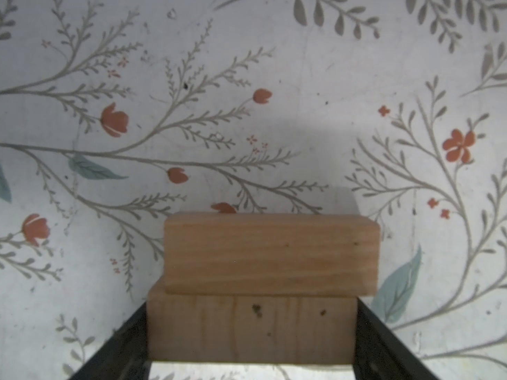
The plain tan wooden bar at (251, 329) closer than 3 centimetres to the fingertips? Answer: Yes
